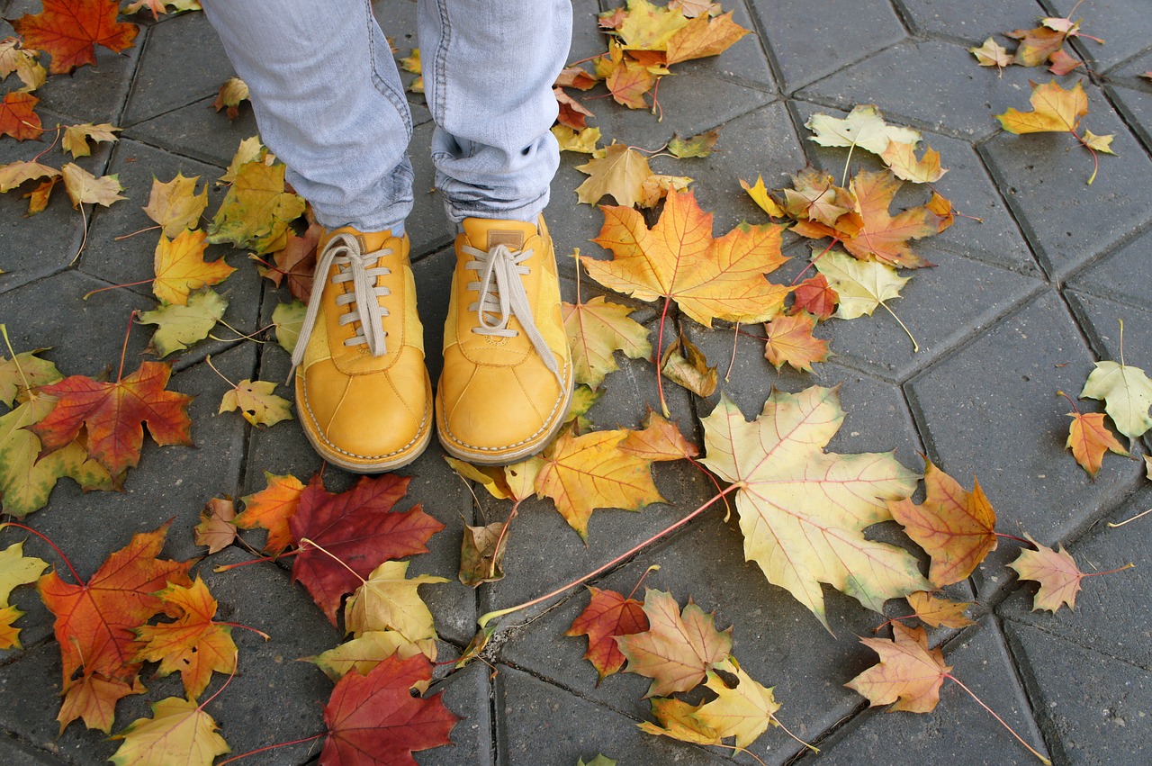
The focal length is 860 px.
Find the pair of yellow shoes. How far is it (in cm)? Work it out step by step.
Pixel: (477, 351)
Endpoints: (297, 379), (562, 324)
Size in the image = sqrt((562 - 297)^2 + (379 - 324)^2) = 271 px
True size ≈ 19.8 cm
Distance from the camera = focal length * true size / size in the image = 860 * 19.8 / 271 = 62.8 cm
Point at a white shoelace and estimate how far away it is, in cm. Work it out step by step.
Pixel: (505, 297)
Endpoints: (465, 244), (562, 385)
Size in the image = sqrt((562 - 465)^2 + (385 - 244)^2) = 171 px
True size ≈ 12.4 cm
Distance from the camera = focal length * true size / size in the image = 860 * 12.4 / 171 = 62.4 cm
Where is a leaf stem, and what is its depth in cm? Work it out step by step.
Pixel: (608, 564)
Endpoints: (481, 626), (744, 484)
Size in the image = sqrt((744 - 481)^2 + (626 - 484)^2) = 299 px
True size ≈ 19.8 cm
Distance from the camera = focal length * true size / size in the image = 860 * 19.8 / 299 = 56.9 cm
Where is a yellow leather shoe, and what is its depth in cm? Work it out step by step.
Pixel: (504, 345)
Endpoints: (497, 464), (508, 222)
Size in the image = sqrt((508 - 497)^2 + (464 - 222)^2) = 242 px
True size ≈ 17.7 cm
Distance from the camera = focal length * true size / size in the image = 860 * 17.7 / 242 = 62.9 cm
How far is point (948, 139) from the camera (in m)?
0.852
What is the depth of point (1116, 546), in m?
0.616
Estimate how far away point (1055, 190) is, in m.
0.814
